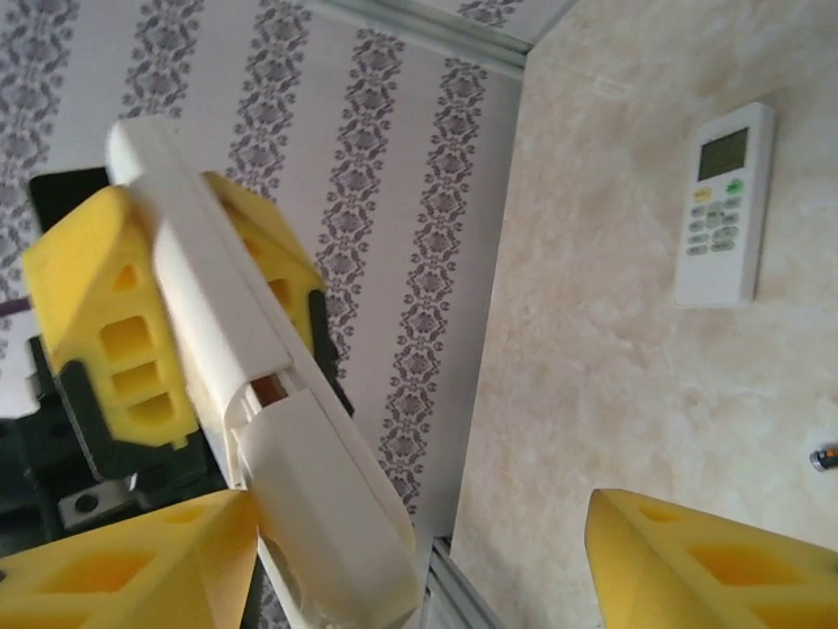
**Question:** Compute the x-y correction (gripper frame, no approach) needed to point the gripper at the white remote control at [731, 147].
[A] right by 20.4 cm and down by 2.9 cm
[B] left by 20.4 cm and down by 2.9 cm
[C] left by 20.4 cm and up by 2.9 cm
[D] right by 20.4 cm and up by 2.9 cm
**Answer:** [D] right by 20.4 cm and up by 2.9 cm

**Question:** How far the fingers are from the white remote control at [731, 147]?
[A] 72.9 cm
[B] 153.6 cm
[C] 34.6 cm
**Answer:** [C] 34.6 cm

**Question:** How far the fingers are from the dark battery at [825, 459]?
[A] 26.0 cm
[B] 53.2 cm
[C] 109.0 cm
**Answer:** [A] 26.0 cm

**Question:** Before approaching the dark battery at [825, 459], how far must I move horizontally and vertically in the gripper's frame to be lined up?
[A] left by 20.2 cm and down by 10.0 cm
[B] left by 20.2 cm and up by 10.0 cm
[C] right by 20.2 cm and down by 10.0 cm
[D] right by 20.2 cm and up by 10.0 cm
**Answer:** [C] right by 20.2 cm and down by 10.0 cm

